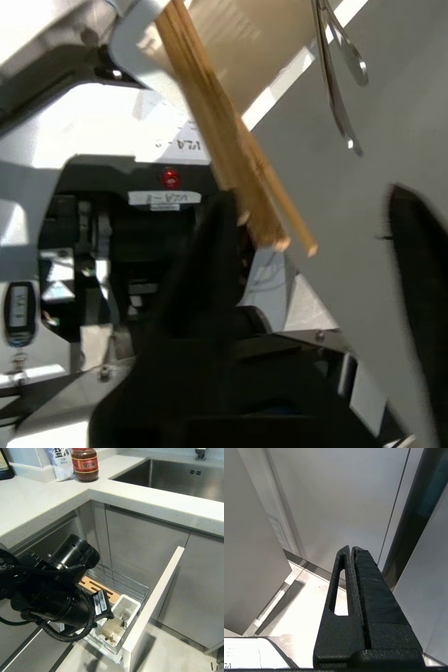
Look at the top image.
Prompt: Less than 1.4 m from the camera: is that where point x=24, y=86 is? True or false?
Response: True

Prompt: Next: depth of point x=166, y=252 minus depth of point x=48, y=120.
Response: About 0.208 m further away.

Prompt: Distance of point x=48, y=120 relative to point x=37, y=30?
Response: Estimated: 0.251 m.

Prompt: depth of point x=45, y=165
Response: Approximately 0.560 m.

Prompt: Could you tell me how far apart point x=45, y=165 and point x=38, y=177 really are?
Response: Just about 0.020 m.

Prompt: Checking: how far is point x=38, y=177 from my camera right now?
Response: Roughly 0.567 m from the viewpoint.

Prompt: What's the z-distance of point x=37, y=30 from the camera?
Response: Roughly 0.704 m.

